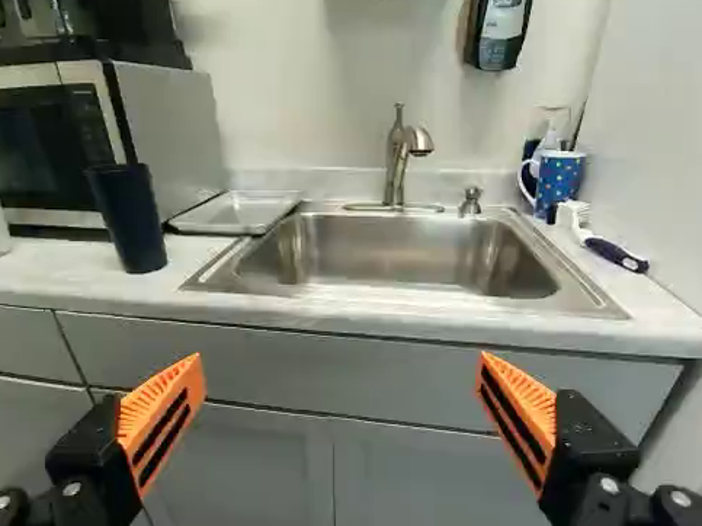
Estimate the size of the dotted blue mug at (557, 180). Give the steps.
True size ≈ 11.7 cm
Endpoints: (542, 152), (566, 198)
Size in the image = √((566 - 542)² + (198 - 152)²) = 52 px
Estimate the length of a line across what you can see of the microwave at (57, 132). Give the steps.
True size ≈ 29.8 cm
Endpoints: (55, 63), (62, 227)
Size in the image = √((62 - 55)² + (227 - 63)²) = 164 px
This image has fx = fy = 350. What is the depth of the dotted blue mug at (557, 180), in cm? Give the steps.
Depth = focal length · true size / size in the image = 350 · 11.7 / 52 = 78.7 cm
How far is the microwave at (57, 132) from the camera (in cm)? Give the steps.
Depth = focal length · true size / size in the image = 350 · 29.8 / 164 = 63.6 cm
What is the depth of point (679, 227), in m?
0.489
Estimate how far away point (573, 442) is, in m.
0.113
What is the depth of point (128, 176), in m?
0.505
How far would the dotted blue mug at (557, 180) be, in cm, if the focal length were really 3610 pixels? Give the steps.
Depth = focal length · true size / size in the image = 3610 · 11.7 / 52 = 812.2 cm
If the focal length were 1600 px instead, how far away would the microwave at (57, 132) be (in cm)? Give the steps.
Depth = focal length · true size / size in the image = 1600 · 29.8 / 164 = 290.7 cm
